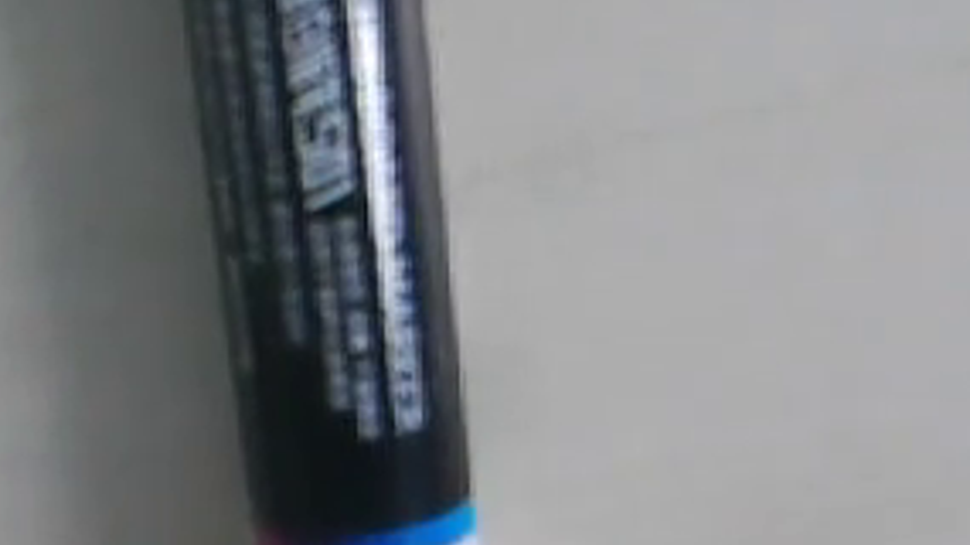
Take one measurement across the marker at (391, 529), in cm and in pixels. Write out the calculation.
True size ≈ 1.3 cm
Edges: (257, 544), (474, 521)
Apparent size = √((474 - 257)² + (544 - 521)²) = 218 px
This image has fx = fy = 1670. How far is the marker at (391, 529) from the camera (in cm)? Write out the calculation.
Distance from the camera = focal length · true size / apparent size = 1670 · 1.3 / 218 = 10.0 cm
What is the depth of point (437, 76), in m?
0.11
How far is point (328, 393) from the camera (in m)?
0.10
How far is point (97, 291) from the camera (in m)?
0.11
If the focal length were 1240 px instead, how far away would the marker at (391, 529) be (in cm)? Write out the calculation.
Distance from the camera = focal length · true size / apparent size = 1240 · 1.3 / 218 = 7.4 cm
